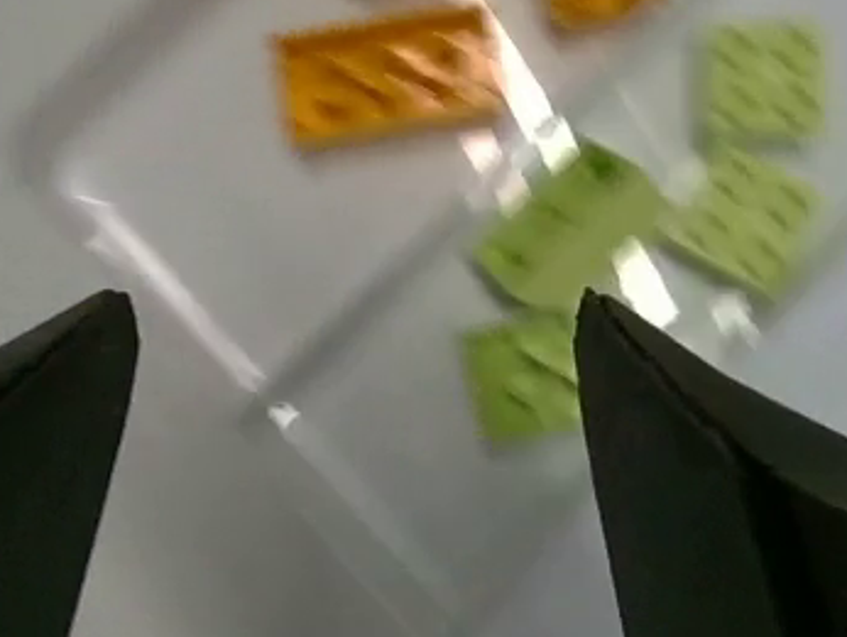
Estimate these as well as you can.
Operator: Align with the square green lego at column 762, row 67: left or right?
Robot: Right, judging by the image.
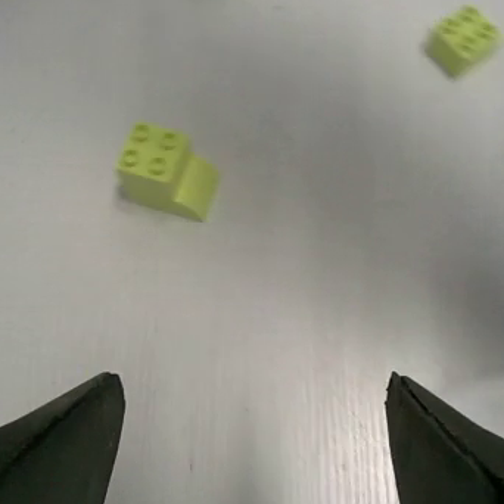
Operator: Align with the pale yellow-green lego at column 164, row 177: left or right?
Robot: Left, judging by the image.
